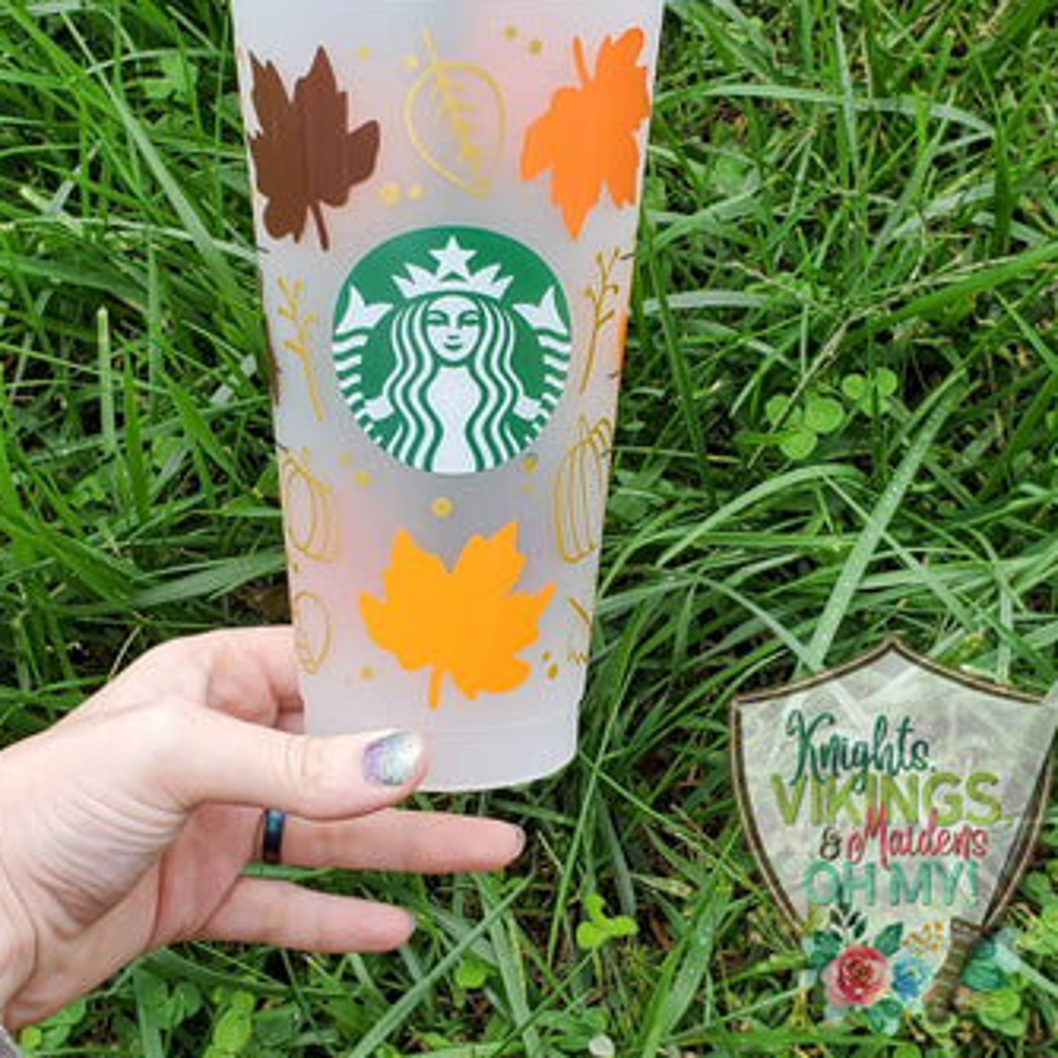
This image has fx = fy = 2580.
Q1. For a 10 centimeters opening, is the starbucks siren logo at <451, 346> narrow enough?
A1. yes

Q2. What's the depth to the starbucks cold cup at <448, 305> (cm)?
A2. 52.4

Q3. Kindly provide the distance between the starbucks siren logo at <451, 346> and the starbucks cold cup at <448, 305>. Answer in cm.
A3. 0.8

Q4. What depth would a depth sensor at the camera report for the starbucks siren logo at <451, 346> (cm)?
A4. 52.4

